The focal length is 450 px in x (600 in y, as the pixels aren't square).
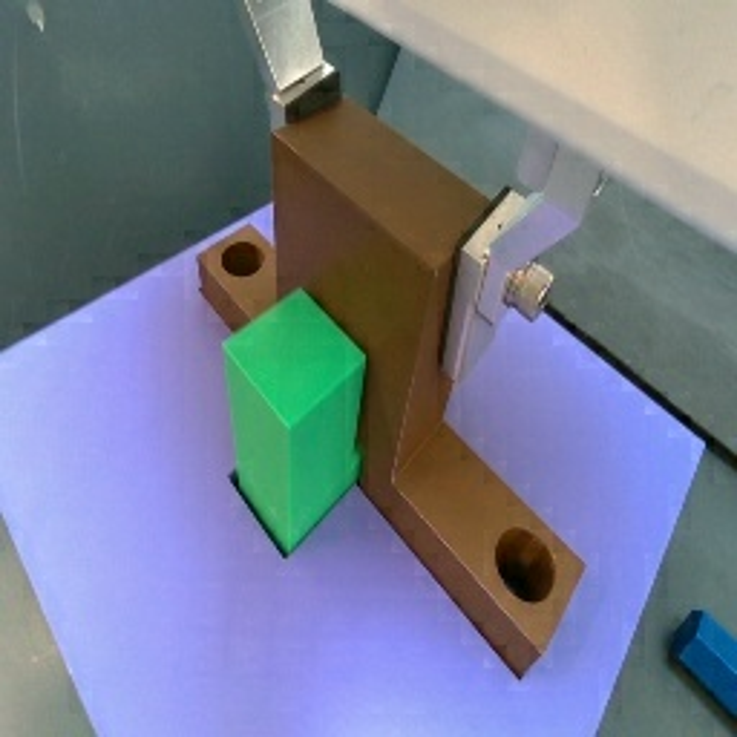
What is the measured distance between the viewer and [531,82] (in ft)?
0.23

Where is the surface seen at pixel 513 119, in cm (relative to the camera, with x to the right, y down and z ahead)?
(11.7, -14.2, 34.0)

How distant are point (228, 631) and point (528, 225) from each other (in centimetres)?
12.2

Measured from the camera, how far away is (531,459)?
0.615 feet

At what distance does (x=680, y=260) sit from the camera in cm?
28.5

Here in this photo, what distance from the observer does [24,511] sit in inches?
5.93

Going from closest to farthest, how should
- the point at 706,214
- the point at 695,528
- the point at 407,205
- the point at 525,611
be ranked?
the point at 706,214 → the point at 407,205 → the point at 525,611 → the point at 695,528

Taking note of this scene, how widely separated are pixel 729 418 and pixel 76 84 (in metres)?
0.40

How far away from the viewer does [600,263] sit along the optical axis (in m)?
0.31

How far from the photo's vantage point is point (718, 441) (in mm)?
276

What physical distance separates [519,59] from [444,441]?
112 millimetres

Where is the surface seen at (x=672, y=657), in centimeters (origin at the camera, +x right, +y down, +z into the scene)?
(14.6, 10.2, 20.8)

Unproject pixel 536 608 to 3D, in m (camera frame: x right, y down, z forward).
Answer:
(0.054, 0.055, 0.137)

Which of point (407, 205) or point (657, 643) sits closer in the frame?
point (407, 205)

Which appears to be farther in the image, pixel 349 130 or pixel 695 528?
pixel 695 528

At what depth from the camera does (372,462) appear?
158mm

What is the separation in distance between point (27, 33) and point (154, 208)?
88 mm

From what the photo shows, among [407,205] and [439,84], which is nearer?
[407,205]

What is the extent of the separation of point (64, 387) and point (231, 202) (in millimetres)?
178

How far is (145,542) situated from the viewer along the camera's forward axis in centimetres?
15.0

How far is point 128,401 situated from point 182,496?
4.2 cm

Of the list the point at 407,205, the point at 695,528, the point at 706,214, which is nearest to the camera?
the point at 706,214

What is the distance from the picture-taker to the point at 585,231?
0.31 meters
